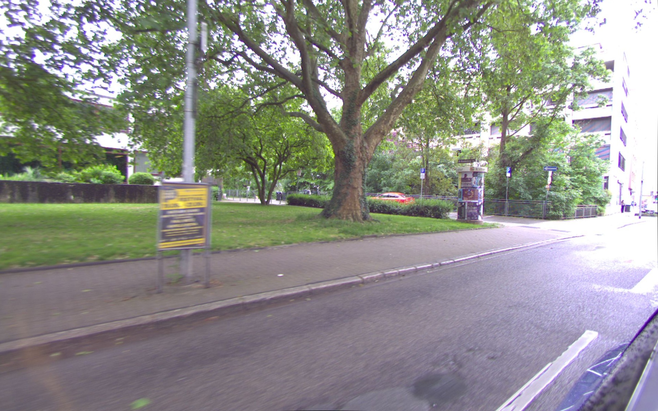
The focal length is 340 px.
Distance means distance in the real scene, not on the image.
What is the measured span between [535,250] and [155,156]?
683 inches

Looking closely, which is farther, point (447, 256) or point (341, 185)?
point (341, 185)

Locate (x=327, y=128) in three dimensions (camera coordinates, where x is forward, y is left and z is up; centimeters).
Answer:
(1213, -11, 249)

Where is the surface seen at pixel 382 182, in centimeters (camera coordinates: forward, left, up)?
(3403, -585, 188)

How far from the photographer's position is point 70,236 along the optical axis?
7995 millimetres

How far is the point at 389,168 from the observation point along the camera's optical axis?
3542 centimetres

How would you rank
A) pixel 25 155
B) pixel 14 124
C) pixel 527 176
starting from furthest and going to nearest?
pixel 527 176 > pixel 14 124 > pixel 25 155

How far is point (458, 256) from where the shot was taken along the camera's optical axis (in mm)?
8505

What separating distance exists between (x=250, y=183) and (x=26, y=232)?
4284 cm

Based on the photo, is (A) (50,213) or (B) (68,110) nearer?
(B) (68,110)

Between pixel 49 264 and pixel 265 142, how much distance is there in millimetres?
20680

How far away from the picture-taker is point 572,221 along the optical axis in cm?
2172

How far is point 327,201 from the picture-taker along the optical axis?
42.9 ft

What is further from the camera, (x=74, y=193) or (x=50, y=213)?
(x=74, y=193)

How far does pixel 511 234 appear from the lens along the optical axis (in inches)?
523

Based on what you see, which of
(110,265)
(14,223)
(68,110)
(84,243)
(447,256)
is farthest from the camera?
(68,110)

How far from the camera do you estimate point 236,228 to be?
402 inches

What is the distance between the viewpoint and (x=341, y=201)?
42.0ft

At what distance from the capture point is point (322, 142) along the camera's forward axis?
24665mm

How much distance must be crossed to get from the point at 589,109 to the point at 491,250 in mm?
40947

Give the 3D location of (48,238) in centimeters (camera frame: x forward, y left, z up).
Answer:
(750, 610, -78)

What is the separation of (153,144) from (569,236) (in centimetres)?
1857

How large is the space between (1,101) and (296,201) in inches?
801
